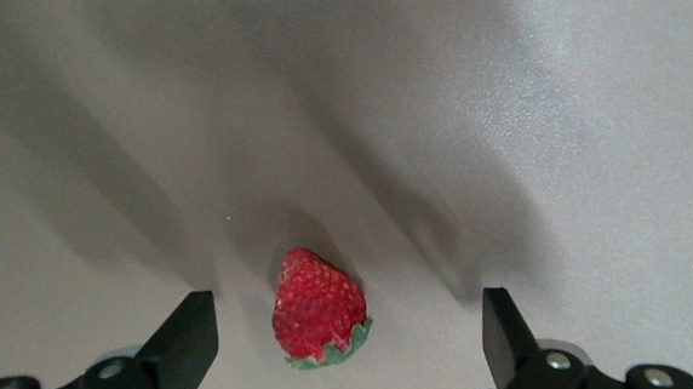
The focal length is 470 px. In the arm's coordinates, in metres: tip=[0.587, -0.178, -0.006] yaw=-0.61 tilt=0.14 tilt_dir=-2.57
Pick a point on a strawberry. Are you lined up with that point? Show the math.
Strawberry: pixel (322, 321)
Going straight down, the gripper lands at: (350, 327)
Gap right in the image ≈ -0.003 m
Gap up in the image ≈ 0.024 m
Image right, in the arm's axes = (cos(yaw), sin(yaw)) = (cos(-0.61), sin(-0.61)) = (0.820, -0.573)
Image up, in the arm's axes = (-sin(yaw), cos(yaw)) = (0.573, 0.820)
Move = gap right × image right + gap up × image up = -0.003 × (0.820, -0.573) + 0.024 × (0.573, 0.820) = (0.011, 0.021) m
Target = tip + move = (0.587, -0.178) + (0.011, 0.021) = (0.598, -0.157) m
Distance to move = √(0.011² + 0.021²) = 0.024 m
Lined up (within 0.02 m)? 0.024 ≥ 0.02, so no
